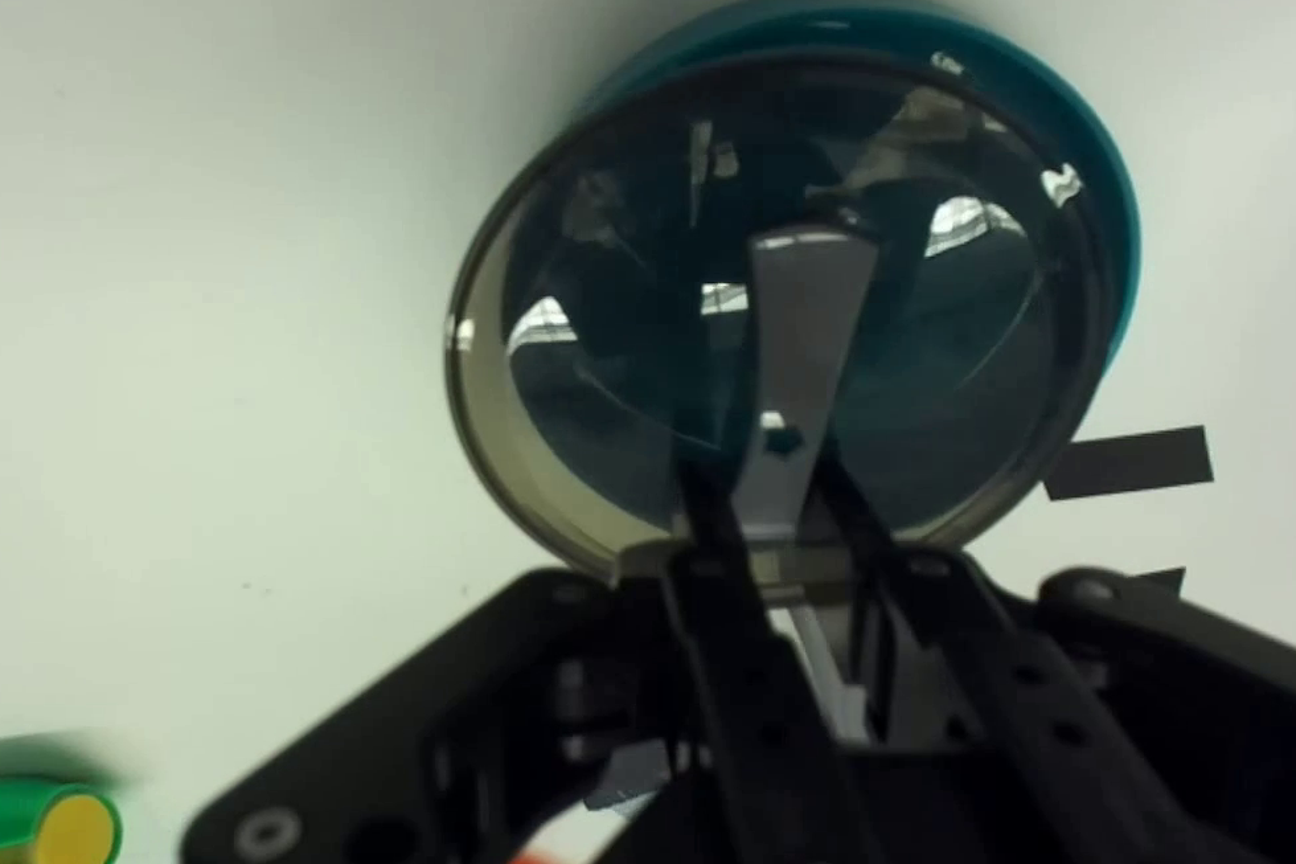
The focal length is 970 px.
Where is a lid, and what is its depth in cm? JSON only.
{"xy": [792, 241], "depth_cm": 14.0}
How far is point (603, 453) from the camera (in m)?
0.169
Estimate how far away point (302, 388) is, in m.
0.231
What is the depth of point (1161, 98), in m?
0.181
